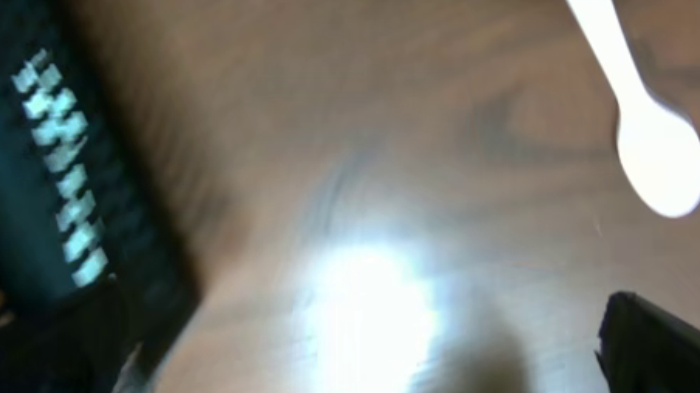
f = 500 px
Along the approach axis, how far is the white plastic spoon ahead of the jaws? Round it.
about 14 cm

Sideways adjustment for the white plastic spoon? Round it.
14 cm right

